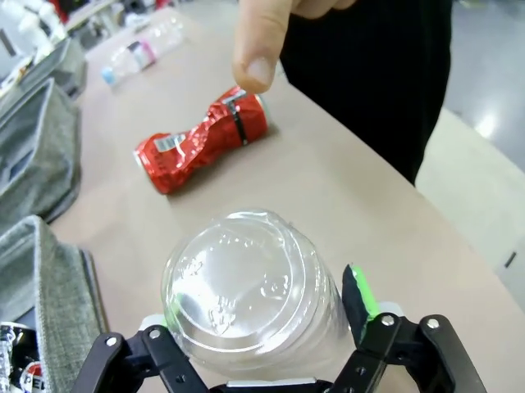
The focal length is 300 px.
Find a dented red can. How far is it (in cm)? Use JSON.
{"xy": [202, 142], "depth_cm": 25.0}
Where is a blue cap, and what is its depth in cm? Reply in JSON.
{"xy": [107, 75], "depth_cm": 45.1}
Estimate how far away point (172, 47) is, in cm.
49.1
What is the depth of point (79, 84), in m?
0.53
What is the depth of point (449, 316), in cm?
15.2
